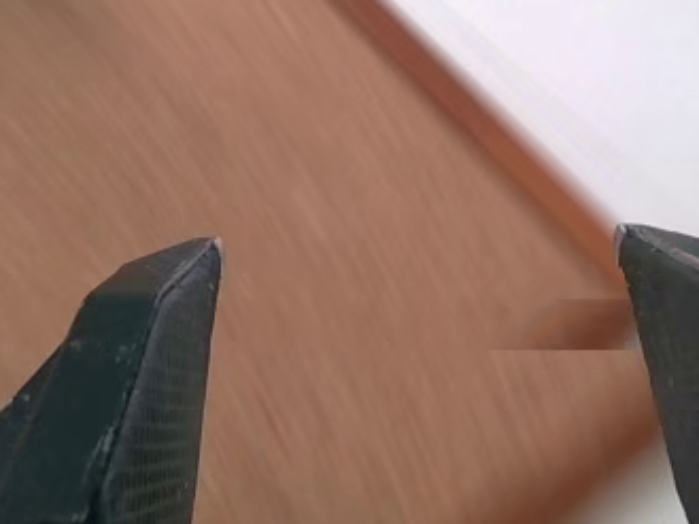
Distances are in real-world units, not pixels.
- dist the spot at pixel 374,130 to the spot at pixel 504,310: 7 cm
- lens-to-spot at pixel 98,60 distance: 25 cm
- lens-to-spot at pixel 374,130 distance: 26 cm
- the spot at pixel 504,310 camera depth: 23 cm
